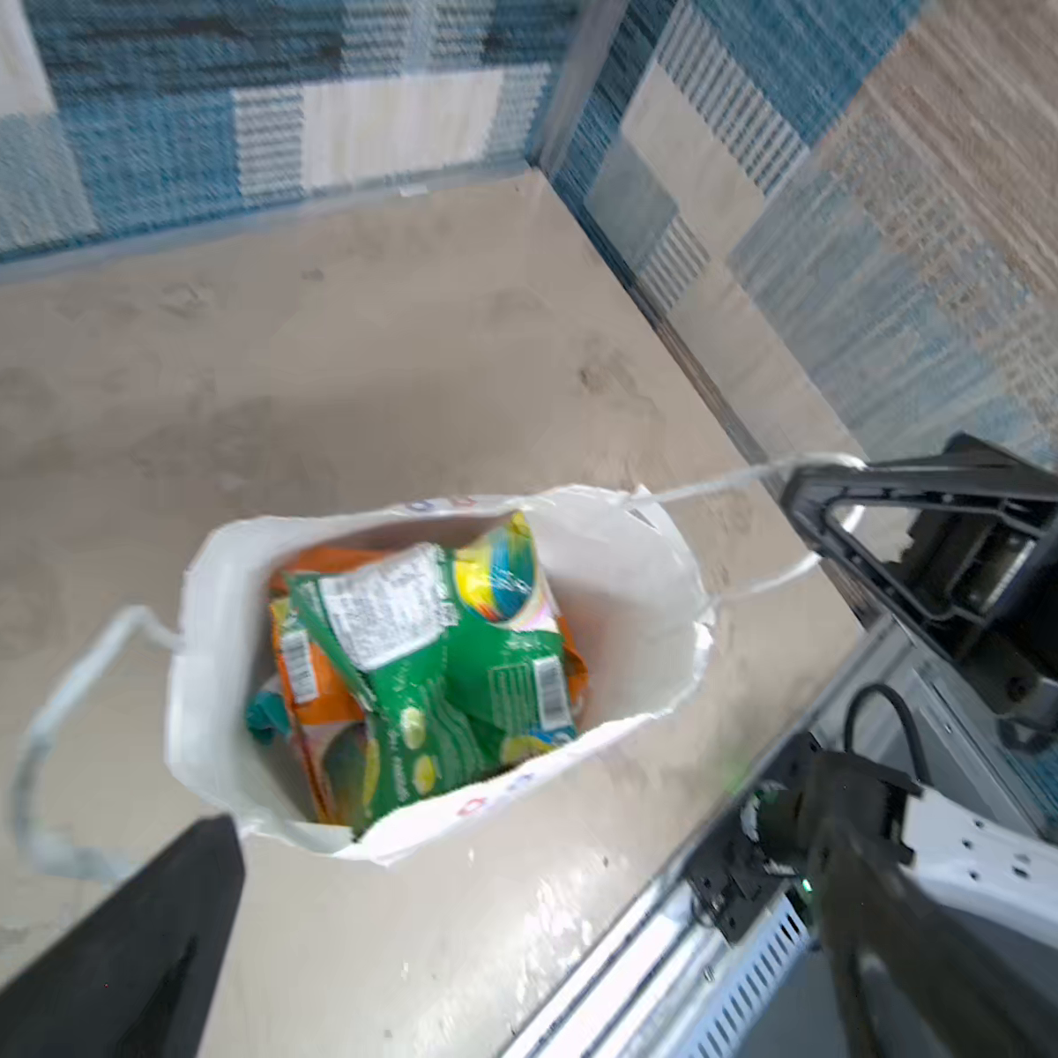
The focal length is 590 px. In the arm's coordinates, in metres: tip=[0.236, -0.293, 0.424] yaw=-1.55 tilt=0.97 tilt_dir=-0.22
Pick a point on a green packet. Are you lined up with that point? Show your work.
Green packet: pixel (430, 668)
Going straight down, the gripper lands at: (379, 842)
Gap right in the image: about 0.026 m
Gap up in the image: about 0.075 m
Image right, in the arm's axes = (cos(yaw), sin(yaw)) = (cos(-1.55), sin(-1.55)) = (0.021, -1.000)
Image up, in the arm's axes = (-sin(yaw), cos(yaw)) = (1.000, 0.021)
Move = gap right * image right + gap up * image up = 0.026 * (0.021, -1.000) + 0.075 * (1.000, 0.021) = (0.076, -0.024) m
Goal = tip + move = (0.236, -0.293) + (0.076, -0.024) = (0.312, -0.317) m
Length of the move = sqrt(0.076^2 + (-0.024)^2) = 0.080 m
Lined up (within 0.02 m)? 0.080 >= 0.02, so no
